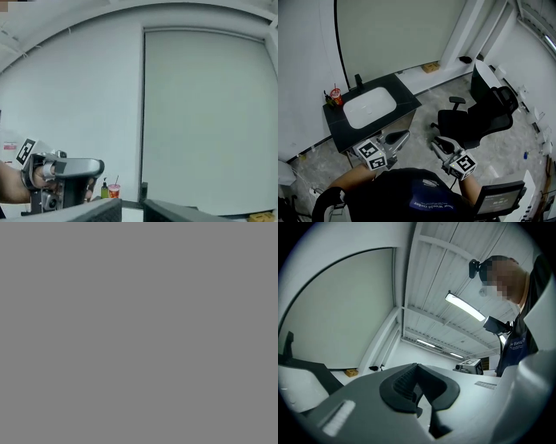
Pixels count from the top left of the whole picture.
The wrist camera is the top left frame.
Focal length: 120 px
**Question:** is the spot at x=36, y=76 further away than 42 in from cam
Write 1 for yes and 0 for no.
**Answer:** 1

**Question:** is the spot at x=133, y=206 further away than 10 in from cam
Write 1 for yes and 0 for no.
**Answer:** 1

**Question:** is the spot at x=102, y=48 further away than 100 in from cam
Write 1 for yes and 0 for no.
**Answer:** 0

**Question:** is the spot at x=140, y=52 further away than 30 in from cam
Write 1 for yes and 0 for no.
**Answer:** 1

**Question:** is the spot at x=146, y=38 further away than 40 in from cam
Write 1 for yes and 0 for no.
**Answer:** 1

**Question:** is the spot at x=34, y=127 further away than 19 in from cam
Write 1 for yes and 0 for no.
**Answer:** 1

